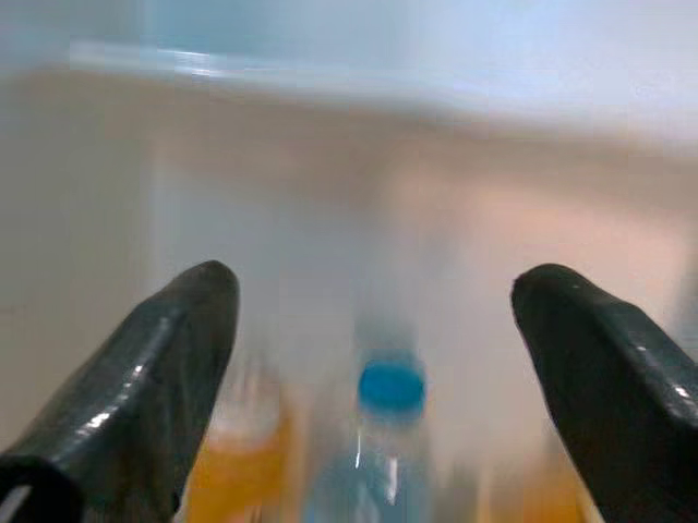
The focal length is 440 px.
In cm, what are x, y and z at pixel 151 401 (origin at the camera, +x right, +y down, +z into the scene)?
(-2.7, 1.9, 6.0)

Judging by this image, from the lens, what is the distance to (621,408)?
0.065 meters

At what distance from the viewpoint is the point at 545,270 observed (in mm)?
96

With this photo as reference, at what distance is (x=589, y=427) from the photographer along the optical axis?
0.073 metres

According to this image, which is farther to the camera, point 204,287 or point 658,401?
point 204,287

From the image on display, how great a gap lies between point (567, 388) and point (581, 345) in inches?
0.41

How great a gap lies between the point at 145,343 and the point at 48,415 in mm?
14

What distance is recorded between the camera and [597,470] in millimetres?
71

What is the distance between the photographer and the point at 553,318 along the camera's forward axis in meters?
0.084

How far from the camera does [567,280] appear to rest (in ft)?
0.290

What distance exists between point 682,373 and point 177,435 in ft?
0.243

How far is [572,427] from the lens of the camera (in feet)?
0.256

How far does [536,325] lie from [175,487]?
0.072m

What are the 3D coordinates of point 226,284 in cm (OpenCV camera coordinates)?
(-2.5, 0.5, 9.2)

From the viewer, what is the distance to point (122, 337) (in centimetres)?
6.6

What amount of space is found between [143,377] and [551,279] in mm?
78

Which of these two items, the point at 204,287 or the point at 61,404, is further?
the point at 204,287

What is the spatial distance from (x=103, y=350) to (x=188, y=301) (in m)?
0.015

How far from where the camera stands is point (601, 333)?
6.8cm

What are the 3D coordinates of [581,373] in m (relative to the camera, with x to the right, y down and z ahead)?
(0.038, 0.018, 0.071)
